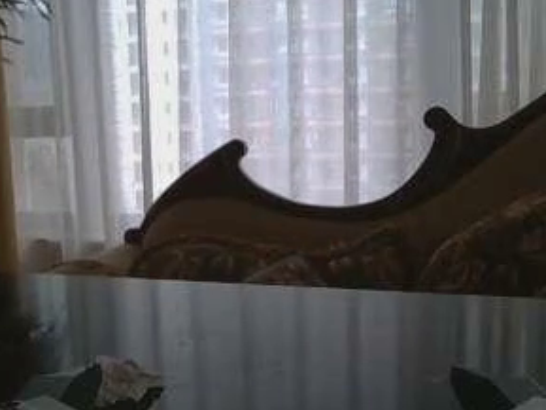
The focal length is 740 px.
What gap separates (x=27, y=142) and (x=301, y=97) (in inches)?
43.89

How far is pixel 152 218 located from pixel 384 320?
1533mm

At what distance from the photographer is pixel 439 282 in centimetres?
165.7

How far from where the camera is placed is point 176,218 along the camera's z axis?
2.06 meters

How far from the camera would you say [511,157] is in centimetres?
184.4

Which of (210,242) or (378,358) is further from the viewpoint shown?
(210,242)

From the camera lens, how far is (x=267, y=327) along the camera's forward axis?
0.64m

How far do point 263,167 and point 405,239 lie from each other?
0.93 m

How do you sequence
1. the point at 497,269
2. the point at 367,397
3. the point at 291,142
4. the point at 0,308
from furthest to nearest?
the point at 291,142, the point at 497,269, the point at 0,308, the point at 367,397

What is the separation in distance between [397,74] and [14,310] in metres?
1.98

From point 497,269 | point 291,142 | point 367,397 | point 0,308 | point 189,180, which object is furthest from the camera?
point 291,142

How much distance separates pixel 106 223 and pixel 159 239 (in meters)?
0.84

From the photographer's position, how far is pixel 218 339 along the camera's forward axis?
23.72 inches

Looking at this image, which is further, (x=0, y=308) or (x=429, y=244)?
(x=429, y=244)

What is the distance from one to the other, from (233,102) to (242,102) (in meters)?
0.04

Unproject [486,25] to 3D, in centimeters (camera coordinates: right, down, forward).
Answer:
(68.3, -57.6, 239.7)

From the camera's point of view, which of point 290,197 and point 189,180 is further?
point 290,197

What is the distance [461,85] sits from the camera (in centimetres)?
243.7

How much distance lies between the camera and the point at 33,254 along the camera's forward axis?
292.9 cm

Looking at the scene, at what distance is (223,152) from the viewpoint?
206.9cm

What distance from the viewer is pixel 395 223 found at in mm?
1876

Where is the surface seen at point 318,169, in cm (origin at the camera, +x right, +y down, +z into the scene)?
(15.6, -12.5, 258.7)

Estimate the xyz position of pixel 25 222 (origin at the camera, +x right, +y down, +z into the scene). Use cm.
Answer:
(-99.2, 6.8, 292.0)
